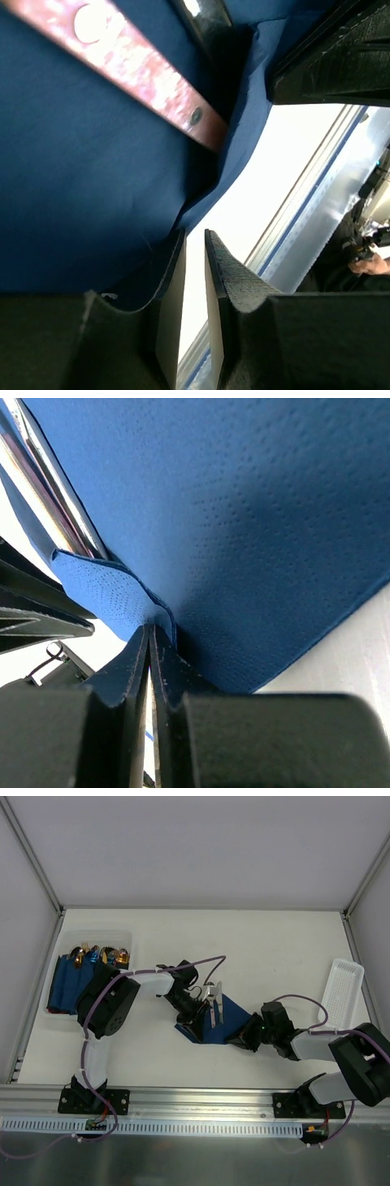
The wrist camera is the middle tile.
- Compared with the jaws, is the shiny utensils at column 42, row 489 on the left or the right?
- left
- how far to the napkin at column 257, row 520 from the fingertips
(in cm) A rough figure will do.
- ~8 cm
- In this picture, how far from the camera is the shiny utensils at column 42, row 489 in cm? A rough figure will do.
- ~16 cm
